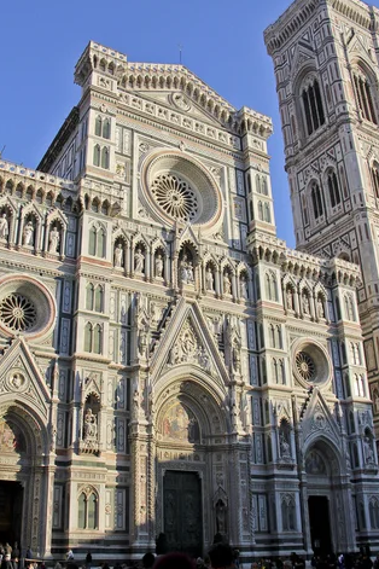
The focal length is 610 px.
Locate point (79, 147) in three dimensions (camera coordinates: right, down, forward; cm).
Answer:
(-545, -671, 3045)

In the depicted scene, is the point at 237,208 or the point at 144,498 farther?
the point at 237,208

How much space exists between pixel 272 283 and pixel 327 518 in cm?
1212

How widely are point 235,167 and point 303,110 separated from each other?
52.0ft

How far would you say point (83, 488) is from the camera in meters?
22.6

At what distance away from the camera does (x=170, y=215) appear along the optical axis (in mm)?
31467

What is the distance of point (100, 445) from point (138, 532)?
3583 millimetres

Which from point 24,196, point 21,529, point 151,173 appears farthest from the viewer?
point 151,173

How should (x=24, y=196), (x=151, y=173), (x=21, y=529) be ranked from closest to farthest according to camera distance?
(x=21, y=529)
(x=24, y=196)
(x=151, y=173)

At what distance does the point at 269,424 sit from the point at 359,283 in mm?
13129

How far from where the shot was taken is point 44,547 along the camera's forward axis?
21.2 m

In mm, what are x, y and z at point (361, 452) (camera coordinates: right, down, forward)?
(8732, 8517, 30873)

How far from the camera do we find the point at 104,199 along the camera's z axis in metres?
28.1

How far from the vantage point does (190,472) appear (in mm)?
26524

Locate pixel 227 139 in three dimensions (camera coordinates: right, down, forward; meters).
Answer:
(2.18, -8.30, 35.65)

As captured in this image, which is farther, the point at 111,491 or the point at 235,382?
the point at 235,382

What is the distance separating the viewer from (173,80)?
34552 mm

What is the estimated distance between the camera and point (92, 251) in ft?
88.4

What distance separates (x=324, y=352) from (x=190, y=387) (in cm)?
892

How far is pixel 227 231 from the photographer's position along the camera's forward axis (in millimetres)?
32796

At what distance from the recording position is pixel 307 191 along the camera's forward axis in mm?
45602

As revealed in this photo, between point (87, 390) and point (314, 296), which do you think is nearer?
point (87, 390)

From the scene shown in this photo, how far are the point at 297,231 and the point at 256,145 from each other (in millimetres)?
11193
